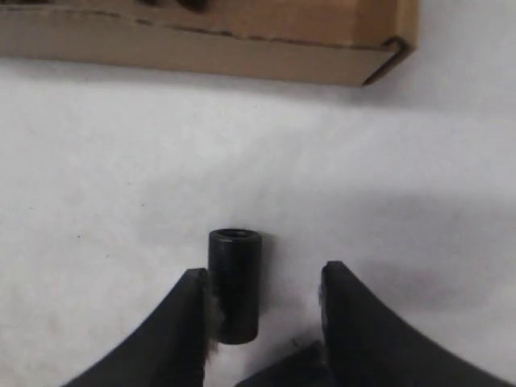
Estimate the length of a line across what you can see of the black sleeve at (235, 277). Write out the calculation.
Physical size: about 3.6 cm
Edge pixels: (235, 229), (235, 344)
Apparent size = 344 - 229 = 115 px
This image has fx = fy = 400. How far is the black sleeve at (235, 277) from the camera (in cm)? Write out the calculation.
Distance from the camera = focal length * physical size / apparent size = 400 * 3.6 / 115 = 12.5 cm
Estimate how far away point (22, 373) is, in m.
0.141
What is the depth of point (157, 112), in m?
0.133
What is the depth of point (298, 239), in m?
0.134
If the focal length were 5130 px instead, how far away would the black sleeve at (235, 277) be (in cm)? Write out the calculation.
Distance from the camera = focal length * physical size / apparent size = 5130 * 3.6 / 115 = 160.6 cm
